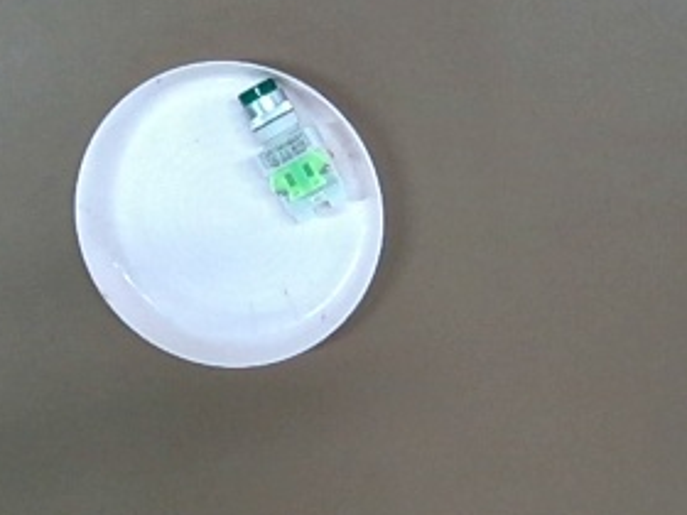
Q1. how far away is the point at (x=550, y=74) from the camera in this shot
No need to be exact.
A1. 541mm.

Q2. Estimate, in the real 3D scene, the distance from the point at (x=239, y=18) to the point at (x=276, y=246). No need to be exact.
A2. 137mm.

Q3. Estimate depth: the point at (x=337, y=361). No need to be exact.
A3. 595mm.

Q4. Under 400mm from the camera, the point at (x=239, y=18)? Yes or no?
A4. No.

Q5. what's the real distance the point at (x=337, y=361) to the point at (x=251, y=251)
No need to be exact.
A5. 87mm.

